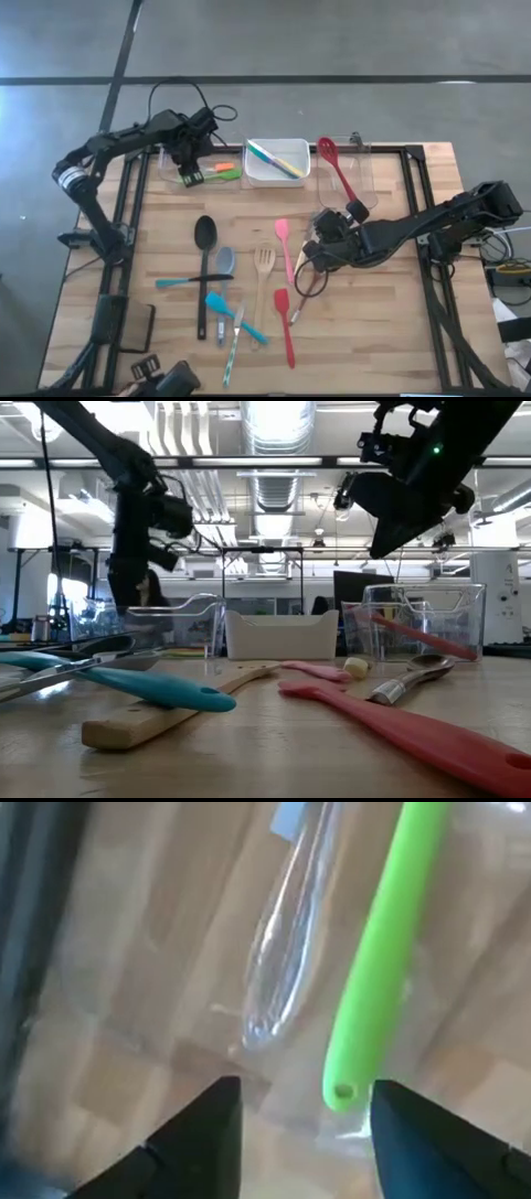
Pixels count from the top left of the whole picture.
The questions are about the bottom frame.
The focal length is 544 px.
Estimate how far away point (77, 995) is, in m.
0.216
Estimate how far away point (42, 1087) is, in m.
0.239
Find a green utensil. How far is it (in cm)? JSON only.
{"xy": [390, 935], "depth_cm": 17.3}
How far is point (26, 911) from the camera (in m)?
0.198
